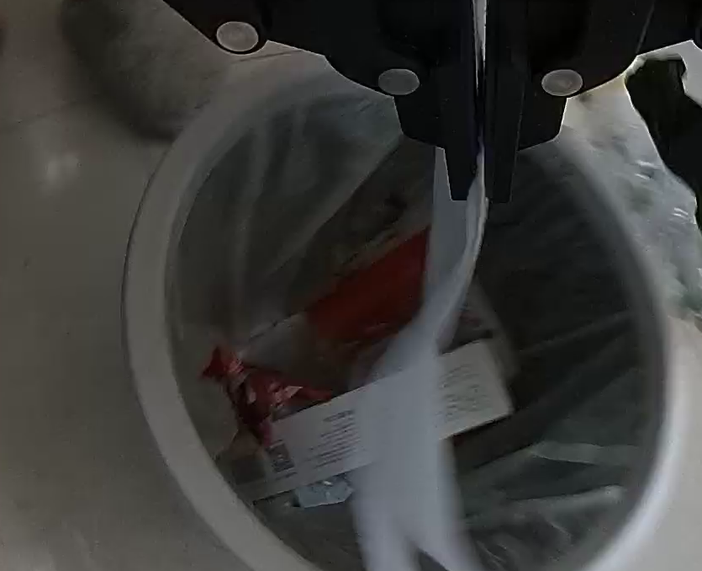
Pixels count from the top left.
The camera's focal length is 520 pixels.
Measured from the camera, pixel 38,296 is 374 millimeters away.
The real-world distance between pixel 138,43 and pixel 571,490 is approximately 482 millimeters.
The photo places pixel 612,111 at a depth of 670 millimeters.
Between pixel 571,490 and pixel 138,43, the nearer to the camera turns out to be pixel 571,490.
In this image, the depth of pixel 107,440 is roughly 354 millimeters.
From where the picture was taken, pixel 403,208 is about 307 millimeters away.
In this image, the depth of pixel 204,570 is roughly 338 millimeters.
